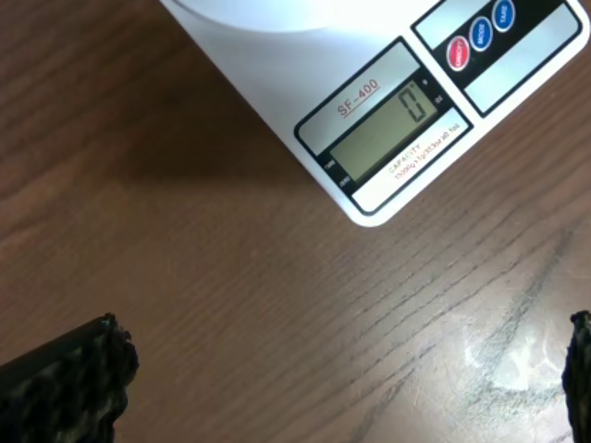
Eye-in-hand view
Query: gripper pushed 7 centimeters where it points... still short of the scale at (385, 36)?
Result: Yes
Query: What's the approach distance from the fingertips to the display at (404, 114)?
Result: 13.9 centimeters
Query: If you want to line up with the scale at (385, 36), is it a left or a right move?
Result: Right
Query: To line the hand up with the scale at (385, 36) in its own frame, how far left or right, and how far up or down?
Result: 1.5 centimeters right, then 4.1 centimeters up
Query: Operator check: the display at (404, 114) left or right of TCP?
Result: Right
